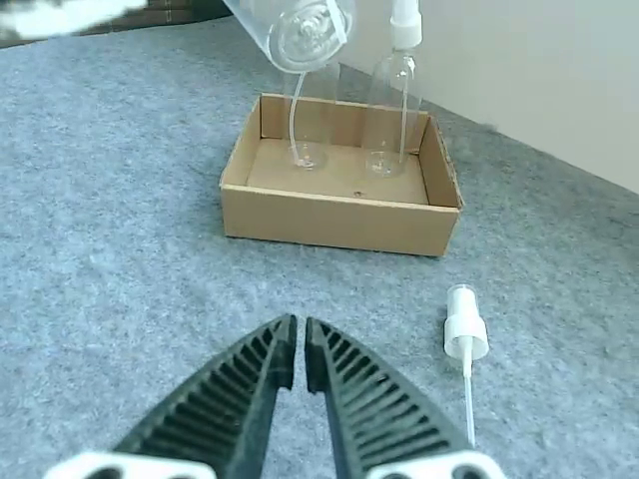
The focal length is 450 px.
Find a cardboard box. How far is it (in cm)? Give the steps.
Position in the image: (335, 205)
Edges: (228, 163), (457, 186)
Size in pixels = √((457 − 228)² + (186 − 163)²) = 230 px
Actual size ≈ 15.8 cm
Distance = focal length × actual size / size in pixels = 450 × 15.8 / 230 = 30.9 cm
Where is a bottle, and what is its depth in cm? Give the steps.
Position in the image: (393, 95)
Edges: (372, 84), (418, 91)
Size in pixels = √((418 − 372)² + (91 − 84)²) = 47 px
Actual size ≈ 3.6 cm
Distance = focal length × actual size / size in pixels = 450 × 3.6 / 47 = 34.5 cm
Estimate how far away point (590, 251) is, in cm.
33.6
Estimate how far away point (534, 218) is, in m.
0.364
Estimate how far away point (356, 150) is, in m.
0.416
